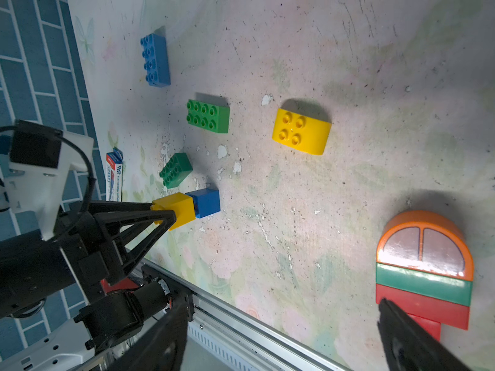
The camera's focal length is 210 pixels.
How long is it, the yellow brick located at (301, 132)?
Approx. 5.8 centimeters.
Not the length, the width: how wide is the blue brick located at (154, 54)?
Approx. 3.8 centimeters.
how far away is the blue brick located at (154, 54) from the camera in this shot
Approx. 32.3 centimeters.
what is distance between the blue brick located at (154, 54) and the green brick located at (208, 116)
Approx. 14.8 centimeters.
